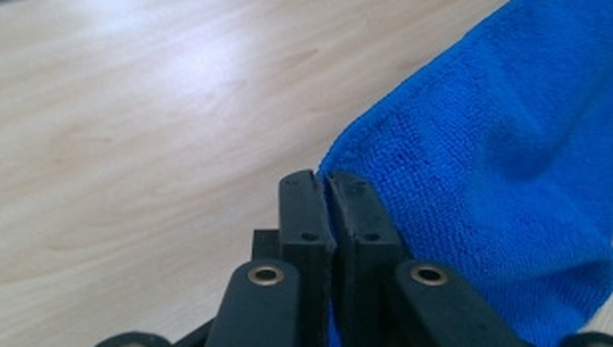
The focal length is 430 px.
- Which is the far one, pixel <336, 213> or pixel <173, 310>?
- Pixel <173, 310> sits farther back.
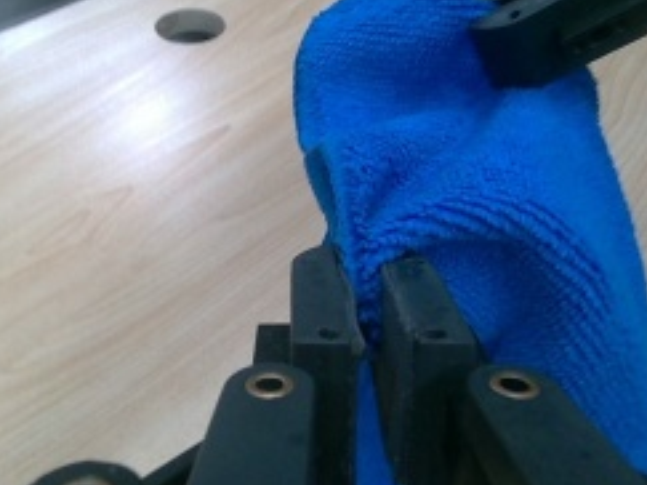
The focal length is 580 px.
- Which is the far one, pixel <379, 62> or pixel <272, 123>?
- Pixel <272, 123> sits farther back.
